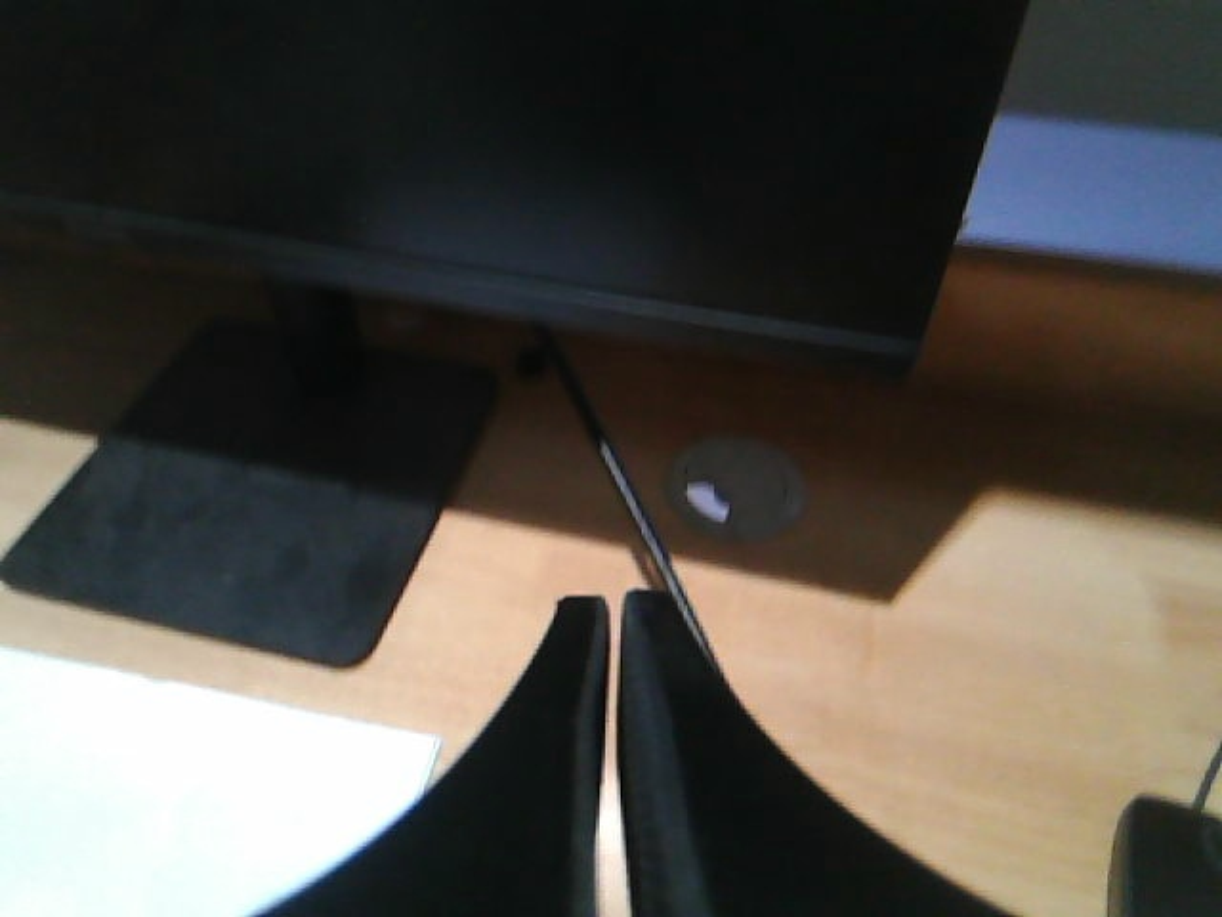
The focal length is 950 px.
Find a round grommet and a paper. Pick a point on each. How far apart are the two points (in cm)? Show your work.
Round grommet: at (734, 486), depth ≈ 46.6 cm
Paper: at (170, 784), depth ≈ 35.0 cm
Difference across the image ≈ 24.4 cm
Depth difference = 46.6 - 35.0 = 11.6 cm
Straight-line distance = √(difference across the image² + depth difference²) = √(24.4² + 11.6²) = 27.0 cm
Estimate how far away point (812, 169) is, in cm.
25.8
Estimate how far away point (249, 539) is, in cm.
43.0
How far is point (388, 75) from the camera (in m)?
0.273
